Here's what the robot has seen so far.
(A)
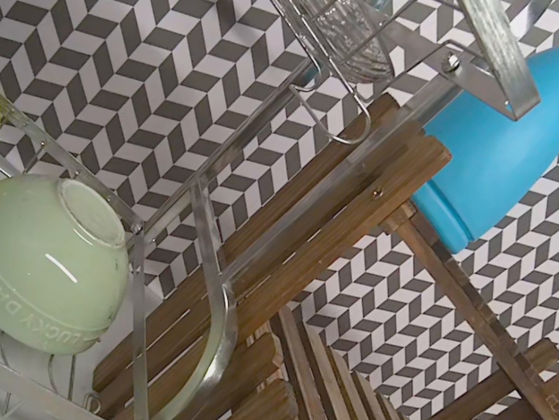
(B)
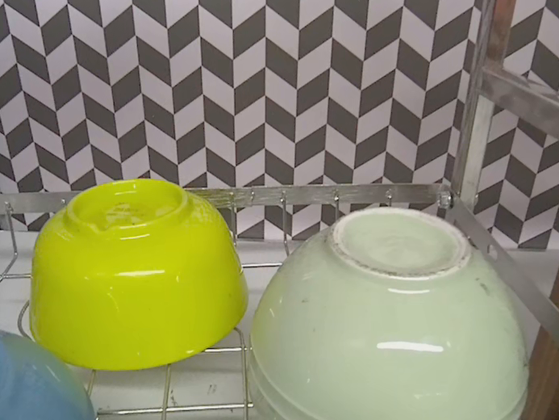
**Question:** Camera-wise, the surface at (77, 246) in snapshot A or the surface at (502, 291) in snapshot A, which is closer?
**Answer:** the surface at (77, 246) in snapshot A

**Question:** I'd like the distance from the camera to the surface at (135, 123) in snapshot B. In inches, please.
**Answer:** roughly 17.7 inches

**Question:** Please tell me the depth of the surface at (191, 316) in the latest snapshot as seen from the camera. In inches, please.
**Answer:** roughly 10.0 inches

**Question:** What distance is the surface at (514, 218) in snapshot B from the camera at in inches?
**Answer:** roughly 19.7 inches

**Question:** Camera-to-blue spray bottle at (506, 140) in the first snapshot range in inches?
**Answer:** roughly 13.2 inches

